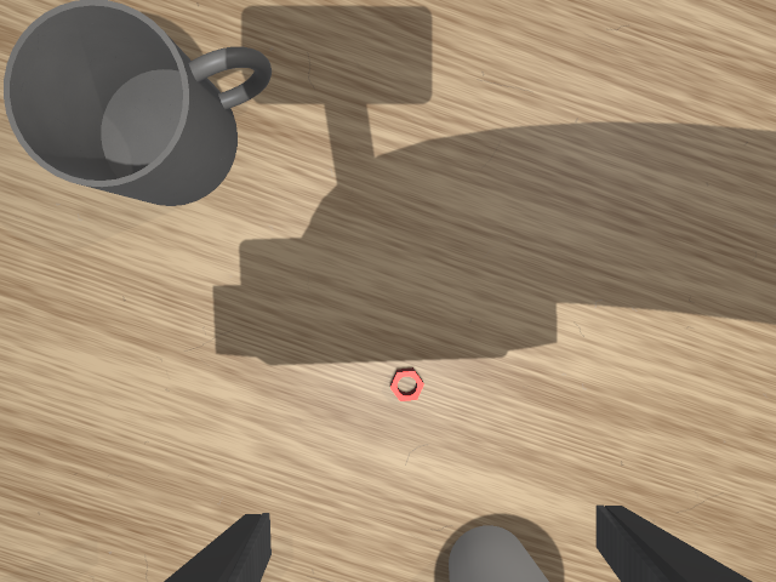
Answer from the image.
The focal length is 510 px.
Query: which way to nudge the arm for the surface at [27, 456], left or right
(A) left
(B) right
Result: A
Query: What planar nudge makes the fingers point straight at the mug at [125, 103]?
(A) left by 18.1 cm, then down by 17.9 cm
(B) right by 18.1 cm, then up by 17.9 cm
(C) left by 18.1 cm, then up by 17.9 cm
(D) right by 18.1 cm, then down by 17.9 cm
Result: C
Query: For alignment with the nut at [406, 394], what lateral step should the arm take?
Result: Left by 0.2 cm.
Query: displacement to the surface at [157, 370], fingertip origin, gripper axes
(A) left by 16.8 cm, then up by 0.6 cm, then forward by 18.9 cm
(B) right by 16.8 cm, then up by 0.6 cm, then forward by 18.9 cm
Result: A
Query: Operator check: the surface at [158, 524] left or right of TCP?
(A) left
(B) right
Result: A
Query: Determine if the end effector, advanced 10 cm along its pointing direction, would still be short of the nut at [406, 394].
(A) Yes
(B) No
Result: A
